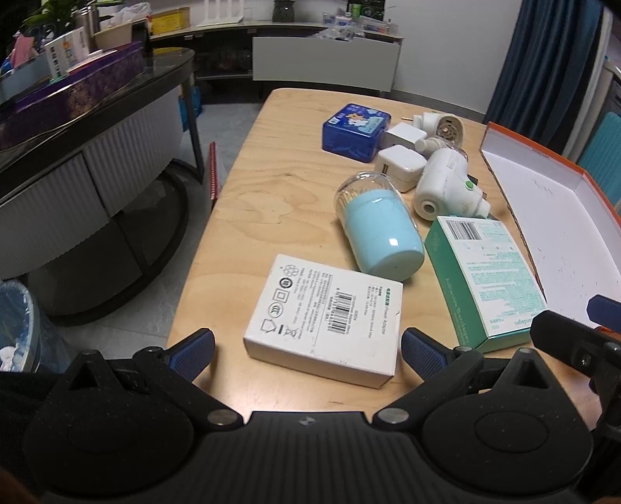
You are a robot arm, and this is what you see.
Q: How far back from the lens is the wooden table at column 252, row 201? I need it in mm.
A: Approx. 235 mm
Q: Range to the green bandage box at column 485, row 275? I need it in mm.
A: Approx. 164 mm
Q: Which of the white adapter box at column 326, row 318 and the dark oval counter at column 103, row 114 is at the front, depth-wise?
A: The white adapter box
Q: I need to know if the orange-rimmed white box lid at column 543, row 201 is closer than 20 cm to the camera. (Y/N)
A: N
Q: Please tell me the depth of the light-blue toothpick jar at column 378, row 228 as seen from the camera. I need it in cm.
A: Approx. 16.8 cm
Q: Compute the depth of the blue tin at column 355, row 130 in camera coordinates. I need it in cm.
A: Approx. 27.0 cm
